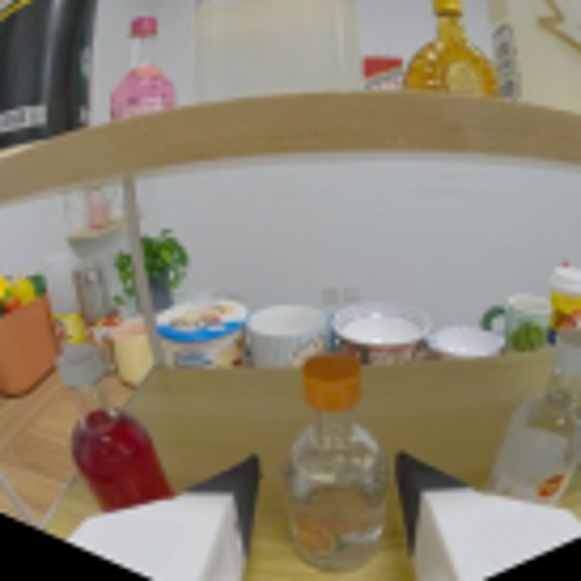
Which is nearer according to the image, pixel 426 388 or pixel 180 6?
pixel 426 388

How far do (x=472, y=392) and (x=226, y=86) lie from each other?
0.816 feet

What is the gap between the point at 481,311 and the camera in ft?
6.467

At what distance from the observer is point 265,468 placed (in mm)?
192

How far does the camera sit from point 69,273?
56.4cm

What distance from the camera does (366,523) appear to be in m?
0.112

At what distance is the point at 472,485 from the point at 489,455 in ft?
0.087

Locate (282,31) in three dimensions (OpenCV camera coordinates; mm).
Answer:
(-3, -64, 75)

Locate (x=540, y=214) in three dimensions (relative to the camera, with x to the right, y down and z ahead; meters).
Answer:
(1.433, -0.438, 1.752)

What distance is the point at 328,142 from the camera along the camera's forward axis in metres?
0.059

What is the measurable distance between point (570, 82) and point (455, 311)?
212.0 centimetres

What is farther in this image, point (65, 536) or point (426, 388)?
point (426, 388)

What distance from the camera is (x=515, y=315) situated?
0.526 m

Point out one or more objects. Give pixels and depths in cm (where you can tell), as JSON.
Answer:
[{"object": "orange cap", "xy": [332, 383], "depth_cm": 10.1}, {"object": "clear bottle", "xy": [540, 438]}, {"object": "red bottle", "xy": [116, 455], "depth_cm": 12.4}]

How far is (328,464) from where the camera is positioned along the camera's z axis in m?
0.108

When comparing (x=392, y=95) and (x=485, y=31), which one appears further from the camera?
(x=485, y=31)

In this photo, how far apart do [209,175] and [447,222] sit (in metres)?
1.291

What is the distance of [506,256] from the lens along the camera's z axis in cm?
185.2
